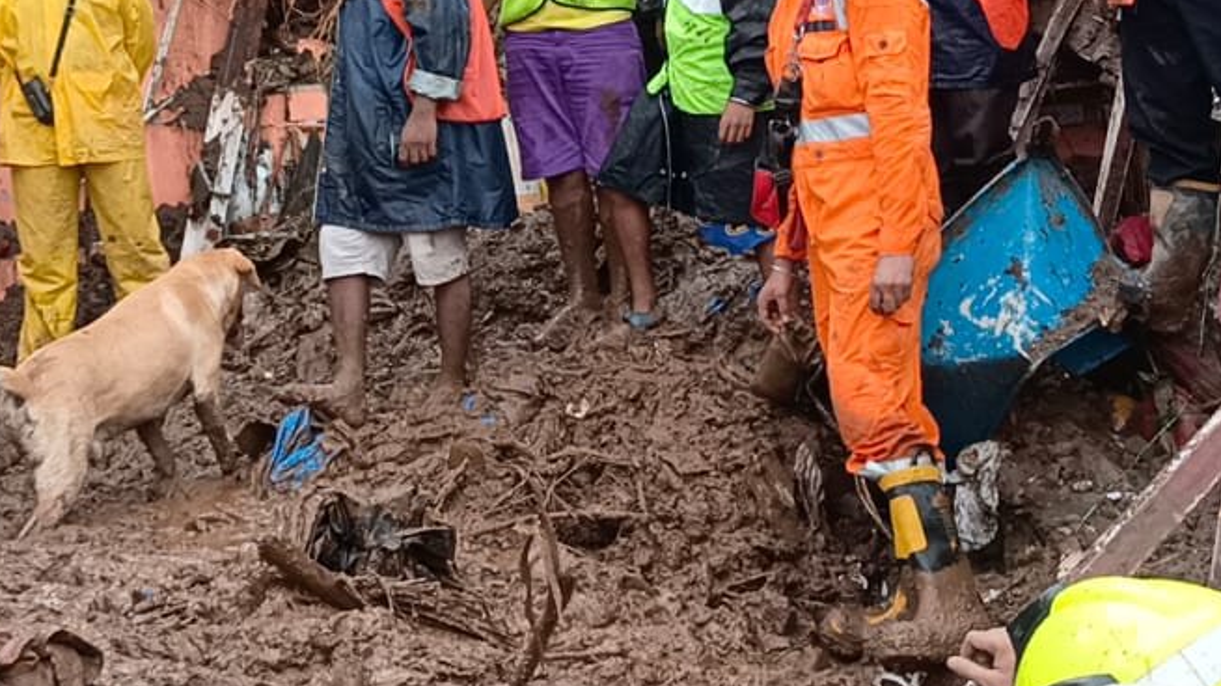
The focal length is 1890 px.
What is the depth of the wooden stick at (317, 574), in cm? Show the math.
Opposite edges: (257, 541), (362, 609)
True size ≈ 31.5 cm
Size in pixels = √((362 - 257)² + (609 - 541)²) = 125 px
Depth = focal length × true size / size in pixels = 1890 × 31.5 / 125 = 476.3 cm
